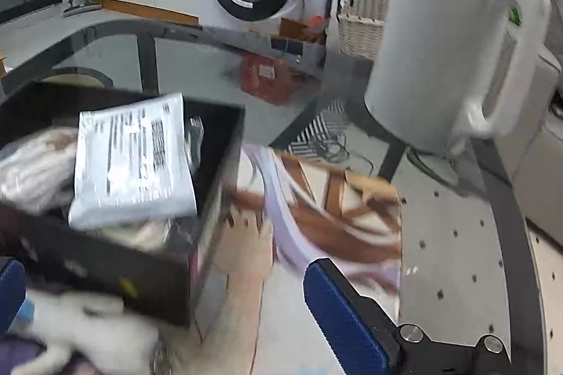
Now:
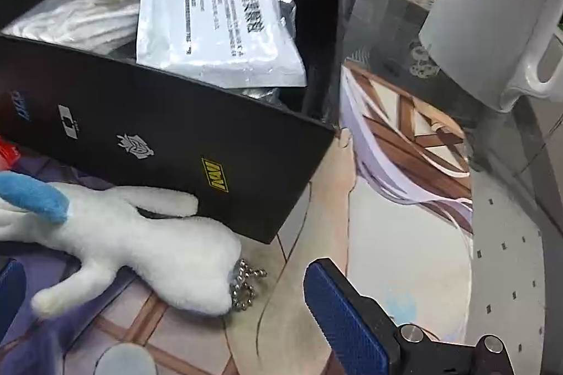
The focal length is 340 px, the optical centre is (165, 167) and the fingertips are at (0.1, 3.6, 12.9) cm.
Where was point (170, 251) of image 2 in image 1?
[105, 341]
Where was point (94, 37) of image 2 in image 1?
[41, 185]
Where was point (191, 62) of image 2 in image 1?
[109, 204]
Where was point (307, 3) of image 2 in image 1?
[214, 123]
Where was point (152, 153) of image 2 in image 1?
[88, 273]
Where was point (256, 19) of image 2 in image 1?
[161, 155]
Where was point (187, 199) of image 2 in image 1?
[116, 302]
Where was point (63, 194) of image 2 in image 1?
[30, 300]
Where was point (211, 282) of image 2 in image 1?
[134, 362]
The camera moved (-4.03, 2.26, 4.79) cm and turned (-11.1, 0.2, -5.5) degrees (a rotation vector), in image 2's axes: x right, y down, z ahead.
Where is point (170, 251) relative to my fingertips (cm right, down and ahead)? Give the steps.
Match in image 1: (105, 341)
Lens distortion: too large to triangulate
Estimated depth ≈ 12.1 cm
Right of the camera = (x − centre x) × depth ÷ focal length = (170 − 165) × 12.1 ÷ 340 = 0.2 cm
Down from the camera = (y − centre y) × depth ÷ focal length = (251 − 167) × 12.1 ÷ 340 = 3.0 cm
Offset = (right, down, depth) − fingertips = (0.2, 3.0, 12.1) − (0.1, 3.6, 12.9) = (0.1, -0.6, -0.8) cm
If I closed now, would that point be between the fingertips? yes
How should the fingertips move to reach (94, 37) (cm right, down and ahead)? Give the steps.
Match in image 1: (41, 185)
Lens distortion: too large to triangulate
Estimated depth ≈ 13.5 cm
Right of the camera ≈ -3.0 cm
Down from the camera ≈ -5.5 cm
Offset = (right, down, depth) − fingertips = (-3.0, -5.5, 13.5) − (0.1, 3.6, 12.9) = (-3.1, -9.1, 0.6) cm
If I closed now, would that point be between the fingertips? no
